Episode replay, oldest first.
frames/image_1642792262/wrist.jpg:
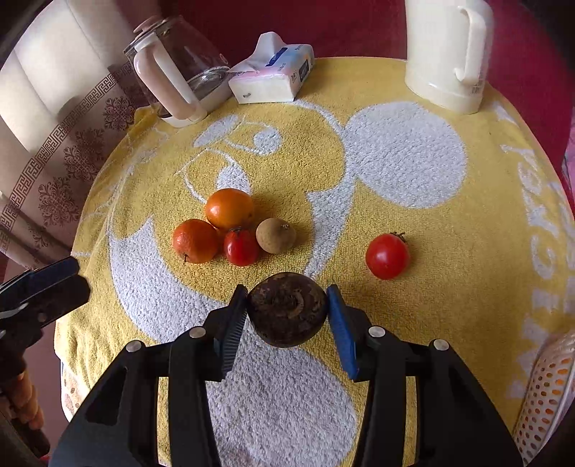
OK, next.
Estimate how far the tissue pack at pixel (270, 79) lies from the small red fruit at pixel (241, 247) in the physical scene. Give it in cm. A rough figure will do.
22 cm
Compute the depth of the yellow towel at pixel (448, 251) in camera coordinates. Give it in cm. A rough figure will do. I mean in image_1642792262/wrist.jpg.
14 cm
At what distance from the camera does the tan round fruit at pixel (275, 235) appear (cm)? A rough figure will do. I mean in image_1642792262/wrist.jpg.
16 cm
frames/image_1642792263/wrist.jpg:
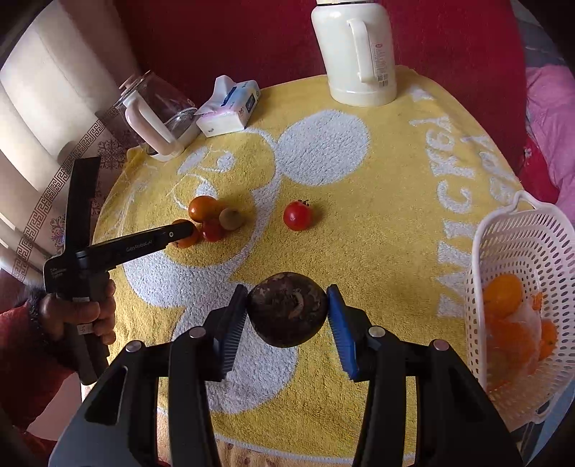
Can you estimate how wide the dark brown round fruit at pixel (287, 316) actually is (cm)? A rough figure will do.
4 cm
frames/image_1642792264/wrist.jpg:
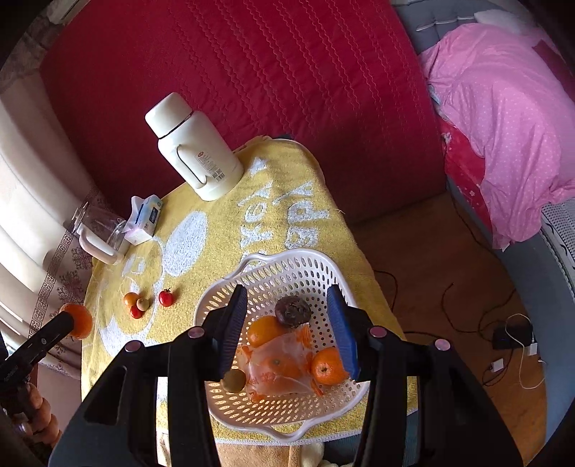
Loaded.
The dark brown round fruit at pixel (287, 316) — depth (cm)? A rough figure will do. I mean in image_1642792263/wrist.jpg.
10 cm
